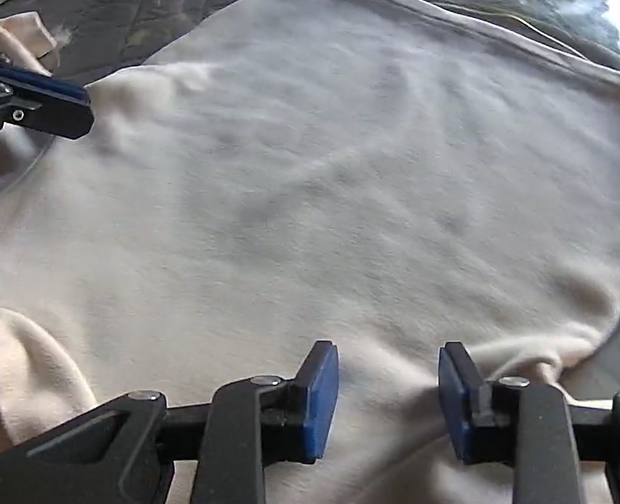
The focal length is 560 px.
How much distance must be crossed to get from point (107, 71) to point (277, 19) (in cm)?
11.3

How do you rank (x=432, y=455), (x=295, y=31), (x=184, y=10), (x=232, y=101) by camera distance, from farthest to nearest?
1. (x=184, y=10)
2. (x=295, y=31)
3. (x=232, y=101)
4. (x=432, y=455)

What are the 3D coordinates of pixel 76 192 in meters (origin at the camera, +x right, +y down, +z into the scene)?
(-0.111, -0.027, 0.247)

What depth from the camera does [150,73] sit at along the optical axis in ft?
0.971

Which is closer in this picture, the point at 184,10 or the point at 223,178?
the point at 223,178

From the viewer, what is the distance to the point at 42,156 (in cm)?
26.2

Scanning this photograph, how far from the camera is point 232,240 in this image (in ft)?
0.720

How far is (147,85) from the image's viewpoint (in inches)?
11.38

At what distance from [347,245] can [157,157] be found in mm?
108

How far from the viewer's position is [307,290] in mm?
200

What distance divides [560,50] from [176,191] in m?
0.222

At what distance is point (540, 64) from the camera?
276 mm

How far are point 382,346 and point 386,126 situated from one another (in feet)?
0.383

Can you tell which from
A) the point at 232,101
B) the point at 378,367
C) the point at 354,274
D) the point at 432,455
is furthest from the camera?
the point at 232,101

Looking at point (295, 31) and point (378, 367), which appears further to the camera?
point (295, 31)

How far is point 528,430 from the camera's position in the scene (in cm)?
7.7

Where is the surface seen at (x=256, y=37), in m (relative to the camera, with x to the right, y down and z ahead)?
(-0.035, -0.130, 0.323)

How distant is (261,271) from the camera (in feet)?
0.682

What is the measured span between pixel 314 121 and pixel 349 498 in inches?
7.03

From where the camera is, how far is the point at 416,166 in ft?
0.771

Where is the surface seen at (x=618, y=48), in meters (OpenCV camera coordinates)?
(0.183, -0.123, 0.283)

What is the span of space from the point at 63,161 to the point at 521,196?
0.708 feet

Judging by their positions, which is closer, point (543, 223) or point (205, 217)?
point (543, 223)
